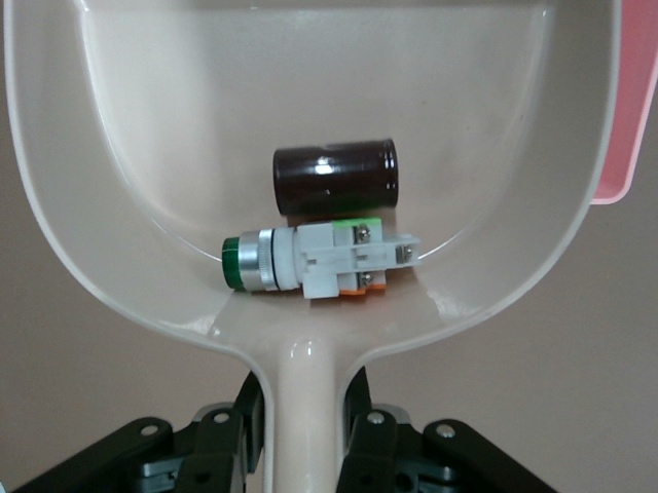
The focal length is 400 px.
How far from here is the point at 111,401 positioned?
0.419 meters

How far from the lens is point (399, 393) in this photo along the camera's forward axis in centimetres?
44.0

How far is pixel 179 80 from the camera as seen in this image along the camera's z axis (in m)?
0.204

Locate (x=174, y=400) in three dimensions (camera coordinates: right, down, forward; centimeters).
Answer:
(-16.9, 16.0, 42.4)

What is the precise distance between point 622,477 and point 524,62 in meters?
0.558

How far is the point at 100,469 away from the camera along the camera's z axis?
0.093m

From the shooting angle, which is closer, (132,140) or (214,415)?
(214,415)

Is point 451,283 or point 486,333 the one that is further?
point 486,333

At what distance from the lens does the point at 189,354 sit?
1.339 feet

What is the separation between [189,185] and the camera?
209mm

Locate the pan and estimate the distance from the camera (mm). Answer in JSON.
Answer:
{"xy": [309, 92], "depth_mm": 205}

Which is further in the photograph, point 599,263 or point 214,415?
point 599,263

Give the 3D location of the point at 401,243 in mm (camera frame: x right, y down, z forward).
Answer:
(32, -3, 183)

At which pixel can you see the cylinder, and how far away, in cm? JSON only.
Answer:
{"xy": [335, 178], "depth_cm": 18.3}

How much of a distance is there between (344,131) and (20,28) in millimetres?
142

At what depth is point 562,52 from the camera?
179 mm

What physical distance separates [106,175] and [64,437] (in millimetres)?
385

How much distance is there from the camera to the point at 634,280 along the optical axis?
1.361 ft

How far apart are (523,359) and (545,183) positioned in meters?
0.322
